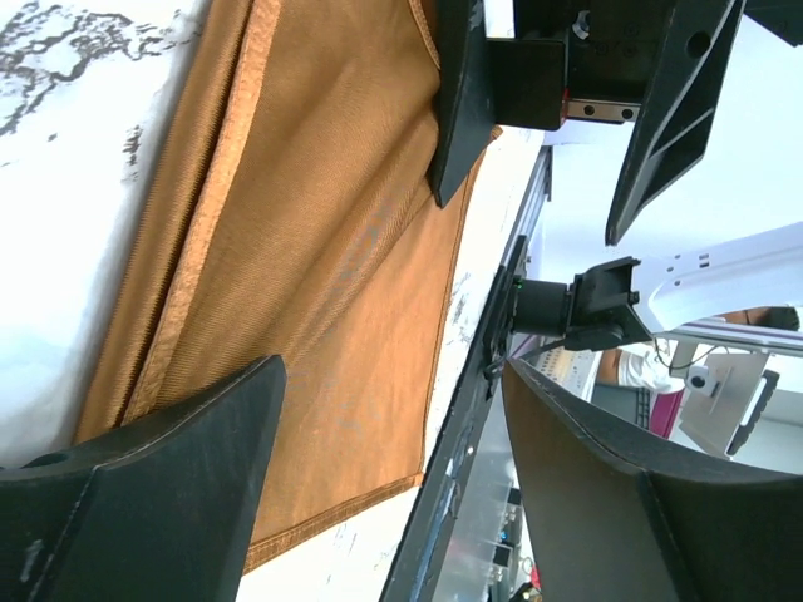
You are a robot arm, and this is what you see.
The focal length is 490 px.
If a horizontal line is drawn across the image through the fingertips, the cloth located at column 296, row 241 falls above it.
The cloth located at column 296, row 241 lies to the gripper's left.
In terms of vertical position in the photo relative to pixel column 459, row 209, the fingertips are further down.
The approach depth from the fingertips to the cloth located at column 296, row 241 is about 3 centimetres.
